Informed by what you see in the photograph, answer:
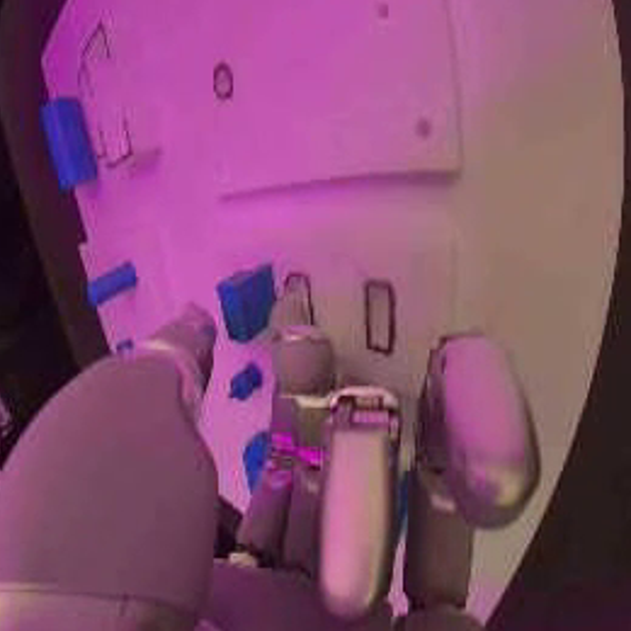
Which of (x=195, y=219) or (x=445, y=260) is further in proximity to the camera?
(x=195, y=219)

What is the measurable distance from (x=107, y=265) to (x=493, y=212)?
28.2cm

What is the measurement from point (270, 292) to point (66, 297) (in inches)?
18.29

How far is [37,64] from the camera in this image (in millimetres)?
238

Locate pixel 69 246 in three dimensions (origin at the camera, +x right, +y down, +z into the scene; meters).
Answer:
(-0.306, -0.083, 0.337)

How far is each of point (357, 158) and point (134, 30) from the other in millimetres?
134

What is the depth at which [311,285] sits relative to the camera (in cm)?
13.9

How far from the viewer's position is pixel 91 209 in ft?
0.809

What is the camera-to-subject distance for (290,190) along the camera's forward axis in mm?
134

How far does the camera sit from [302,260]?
0.457ft

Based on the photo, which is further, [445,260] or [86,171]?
[86,171]

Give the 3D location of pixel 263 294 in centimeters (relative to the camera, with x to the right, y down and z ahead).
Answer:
(-2.3, -0.7, 14.5)

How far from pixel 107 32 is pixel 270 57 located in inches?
4.33

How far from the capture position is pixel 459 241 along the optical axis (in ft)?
0.348

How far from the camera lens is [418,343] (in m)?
0.121

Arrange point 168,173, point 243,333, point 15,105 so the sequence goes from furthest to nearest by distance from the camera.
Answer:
point 15,105 > point 168,173 > point 243,333

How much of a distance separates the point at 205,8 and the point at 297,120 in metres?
0.061

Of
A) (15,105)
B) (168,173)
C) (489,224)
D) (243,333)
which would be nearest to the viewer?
(489,224)

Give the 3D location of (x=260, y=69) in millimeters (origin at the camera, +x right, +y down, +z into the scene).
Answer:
(-16, -76, 115)

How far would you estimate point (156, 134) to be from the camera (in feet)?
0.535

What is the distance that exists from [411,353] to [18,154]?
618 mm

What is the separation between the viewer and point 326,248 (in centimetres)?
13.1

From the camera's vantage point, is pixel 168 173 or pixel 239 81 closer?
pixel 239 81
